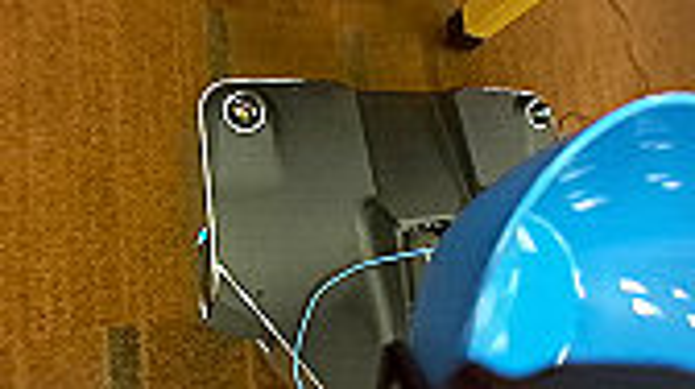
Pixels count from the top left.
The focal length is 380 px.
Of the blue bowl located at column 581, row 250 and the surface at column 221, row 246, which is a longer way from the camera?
the surface at column 221, row 246

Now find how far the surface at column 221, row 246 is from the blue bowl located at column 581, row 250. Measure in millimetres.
382mm

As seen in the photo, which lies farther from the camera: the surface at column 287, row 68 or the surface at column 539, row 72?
the surface at column 539, row 72

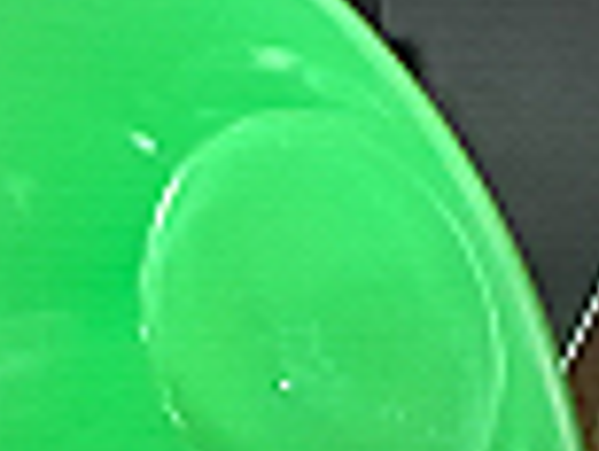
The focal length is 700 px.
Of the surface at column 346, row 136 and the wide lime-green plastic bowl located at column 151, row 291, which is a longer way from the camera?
the wide lime-green plastic bowl located at column 151, row 291

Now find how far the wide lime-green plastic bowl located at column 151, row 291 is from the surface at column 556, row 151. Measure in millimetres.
317mm

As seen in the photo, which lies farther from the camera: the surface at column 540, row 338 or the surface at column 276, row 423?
the surface at column 276, row 423

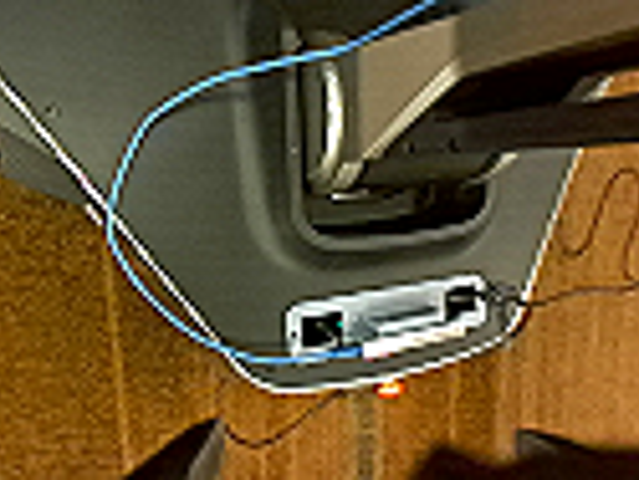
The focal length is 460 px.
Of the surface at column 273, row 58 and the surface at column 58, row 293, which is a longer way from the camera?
the surface at column 58, row 293

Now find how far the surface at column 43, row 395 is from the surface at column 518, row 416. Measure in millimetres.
924mm

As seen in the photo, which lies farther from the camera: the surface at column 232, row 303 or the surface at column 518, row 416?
the surface at column 518, row 416

